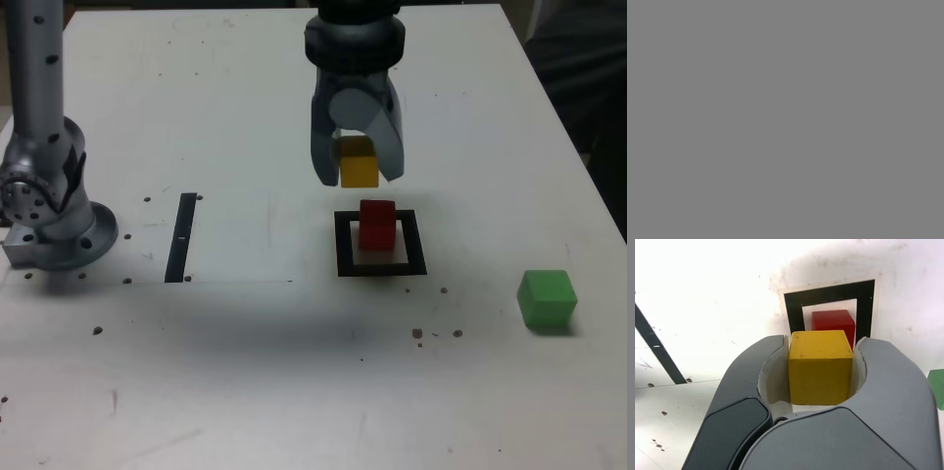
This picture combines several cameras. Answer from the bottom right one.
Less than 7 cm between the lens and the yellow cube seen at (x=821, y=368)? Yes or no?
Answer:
no
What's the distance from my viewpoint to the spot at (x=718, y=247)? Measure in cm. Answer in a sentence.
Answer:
The camera is 18.3 cm from the spot at (x=718, y=247).
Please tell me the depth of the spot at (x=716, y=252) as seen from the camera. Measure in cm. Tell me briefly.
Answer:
18.5 cm from the camera.
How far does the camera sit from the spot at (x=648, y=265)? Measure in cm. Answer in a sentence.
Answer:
That's 19.2 cm.
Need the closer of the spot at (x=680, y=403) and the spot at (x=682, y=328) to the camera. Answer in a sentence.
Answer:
I'd say the spot at (x=682, y=328).
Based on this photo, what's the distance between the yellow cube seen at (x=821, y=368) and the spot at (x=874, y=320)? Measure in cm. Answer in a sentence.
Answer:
My estimate is 14.7 cm.
